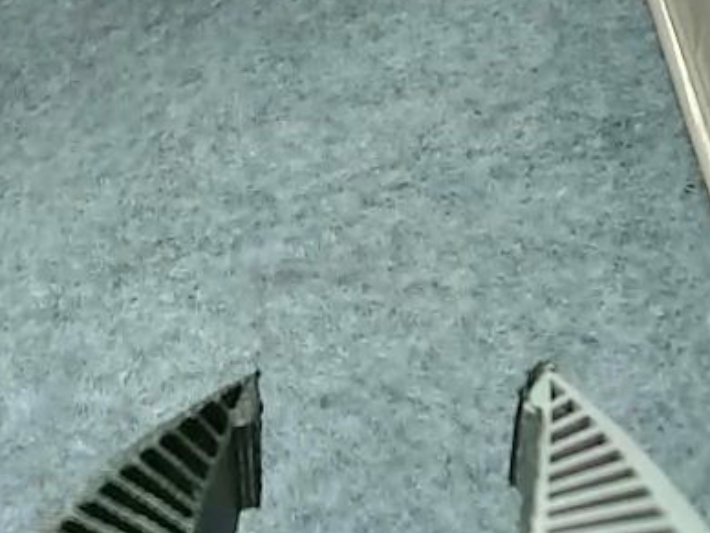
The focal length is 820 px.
Can you tell if the point at [557, 228] is closer to the camera than the point at [310, 52]? Reply YES or NO. YES.
How far would I have to move to get from the point at [187, 105] to the point at [557, 228] in a straight line? Between the point at [187, 105] and the point at [557, 228], the distance is 10.9 cm.
The point at [354, 323] or the point at [55, 532], which one's closer? Of the point at [55, 532] and the point at [354, 323], the lower depth value goes to the point at [55, 532].
From the camera, how far is the point at [187, 105]? Seen from the camera, the point at [187, 105] lies at a depth of 23.3 cm.
How far from the camera would you say the point at [654, 409] is? The picture puts the point at [654, 409] at a depth of 16.6 cm.
